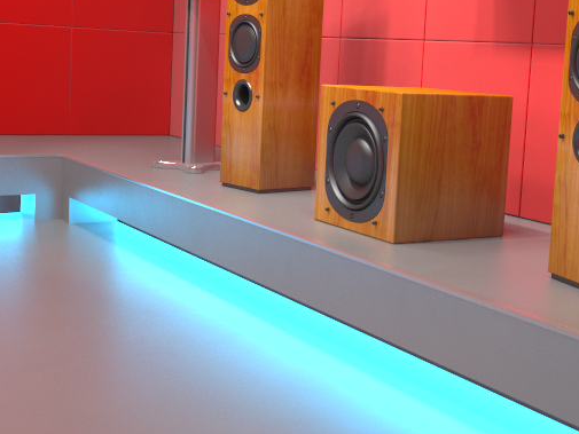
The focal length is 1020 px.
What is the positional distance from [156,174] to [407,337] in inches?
64.1

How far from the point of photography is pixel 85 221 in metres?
3.94

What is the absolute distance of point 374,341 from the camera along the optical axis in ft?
8.15

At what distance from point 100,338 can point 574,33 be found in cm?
128

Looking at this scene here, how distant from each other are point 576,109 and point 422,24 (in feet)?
4.34

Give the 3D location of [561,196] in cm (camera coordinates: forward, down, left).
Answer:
(206, -4, -56)

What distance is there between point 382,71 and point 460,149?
1.05 meters

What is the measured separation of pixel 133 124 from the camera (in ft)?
16.2

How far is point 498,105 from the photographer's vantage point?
2502mm

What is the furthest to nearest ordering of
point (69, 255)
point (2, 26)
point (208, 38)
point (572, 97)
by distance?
point (2, 26) > point (208, 38) > point (69, 255) > point (572, 97)

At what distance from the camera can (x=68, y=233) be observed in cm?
372

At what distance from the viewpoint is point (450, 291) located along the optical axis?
6.39 feet

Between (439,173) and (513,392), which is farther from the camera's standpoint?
(439,173)

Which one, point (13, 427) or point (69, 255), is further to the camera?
point (69, 255)

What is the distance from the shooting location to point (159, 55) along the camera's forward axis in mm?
4934

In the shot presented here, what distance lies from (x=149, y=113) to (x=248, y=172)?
190 centimetres

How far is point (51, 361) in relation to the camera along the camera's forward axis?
2241 millimetres

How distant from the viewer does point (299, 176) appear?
3.24 metres

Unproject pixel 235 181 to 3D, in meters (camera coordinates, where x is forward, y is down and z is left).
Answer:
(3.23, -0.11, 0.17)

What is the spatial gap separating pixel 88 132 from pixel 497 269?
9.97ft

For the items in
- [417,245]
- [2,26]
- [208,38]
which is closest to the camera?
[417,245]

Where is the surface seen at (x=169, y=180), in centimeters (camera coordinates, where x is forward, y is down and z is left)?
(336, -12, 39)

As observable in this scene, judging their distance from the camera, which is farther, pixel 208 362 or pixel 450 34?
pixel 450 34
